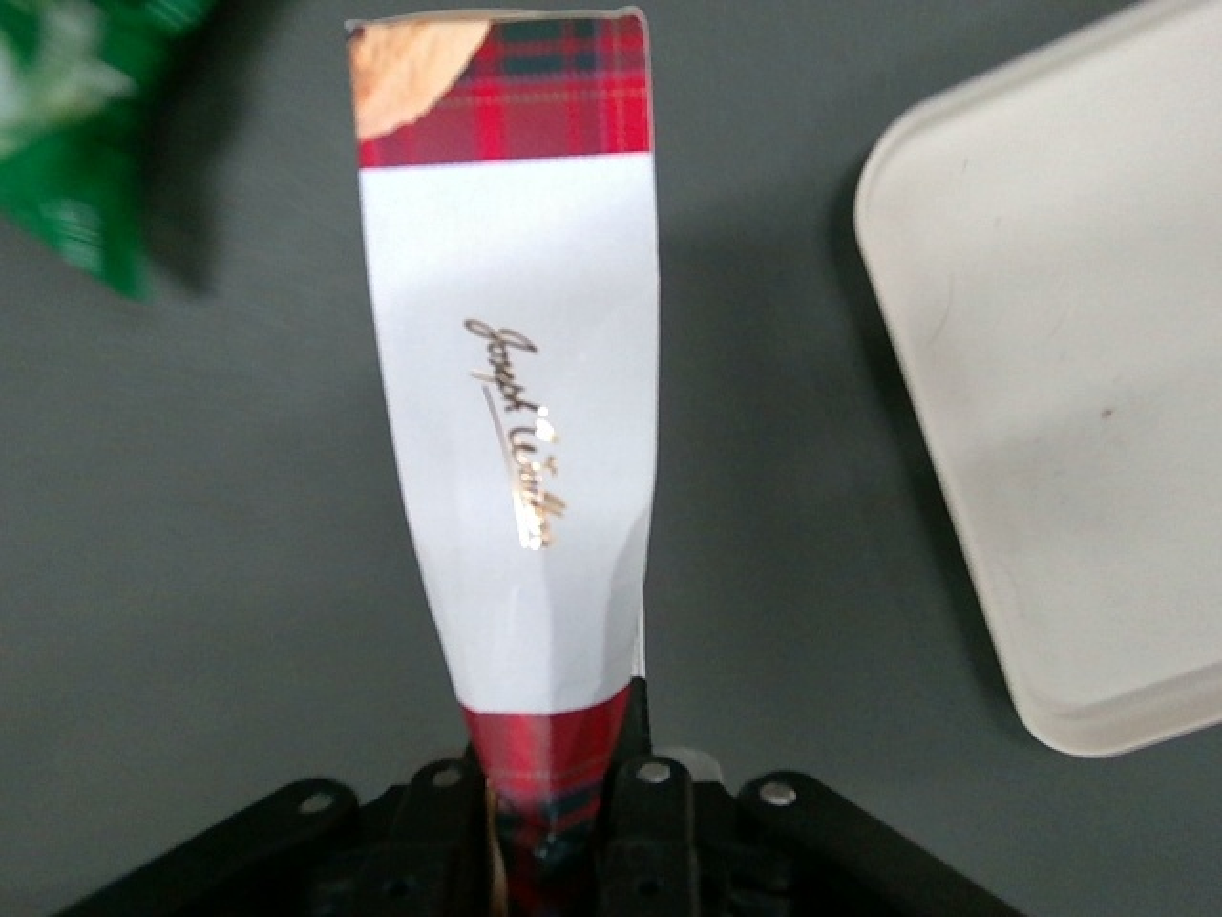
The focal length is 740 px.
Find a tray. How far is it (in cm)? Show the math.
Location: (1070, 383)
Edge pixels: (1037, 50), (1037, 738)
Size in pixels = 738 − 50 = 688 px
True size ≈ 23.4 cm
Distance = focal length × true size ÷ size in pixels = 740 × 23.4 ÷ 688 = 25.2 cm
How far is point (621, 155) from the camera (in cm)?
8.7
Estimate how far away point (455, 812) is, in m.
0.106
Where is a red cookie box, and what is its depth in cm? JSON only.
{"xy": [512, 409], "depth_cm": 9.0}
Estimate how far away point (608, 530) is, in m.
0.095
